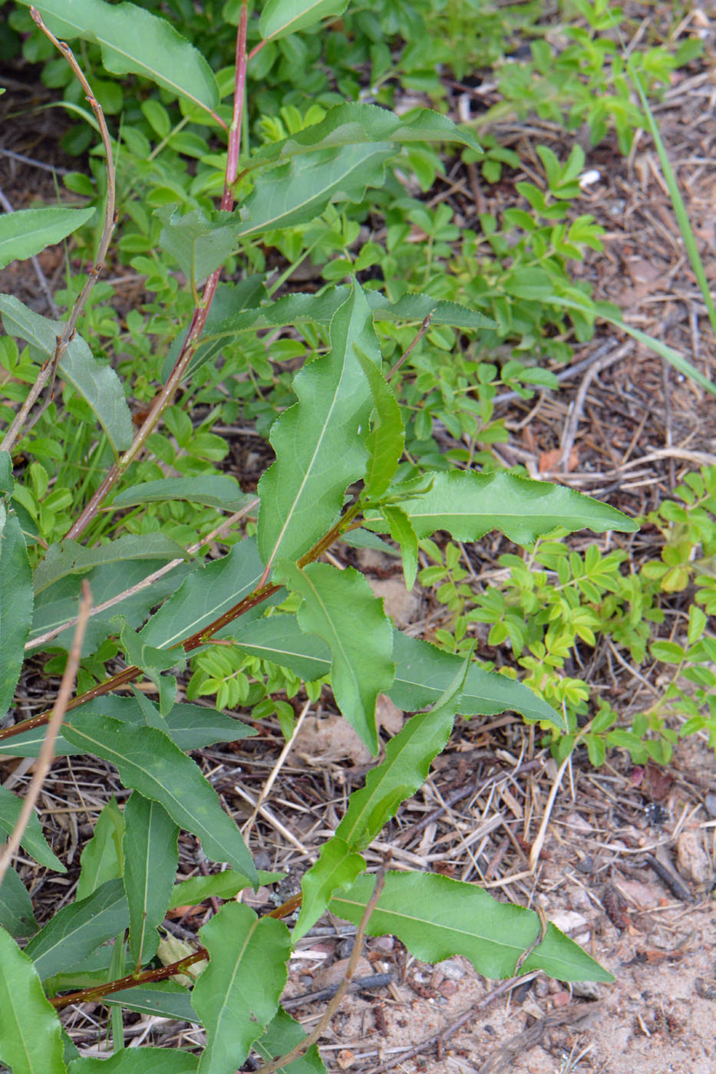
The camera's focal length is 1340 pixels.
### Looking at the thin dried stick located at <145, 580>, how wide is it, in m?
0.003 m

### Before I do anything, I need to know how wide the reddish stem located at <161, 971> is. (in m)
0.004 m

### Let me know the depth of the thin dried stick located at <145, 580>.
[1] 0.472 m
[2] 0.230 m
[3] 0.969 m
1

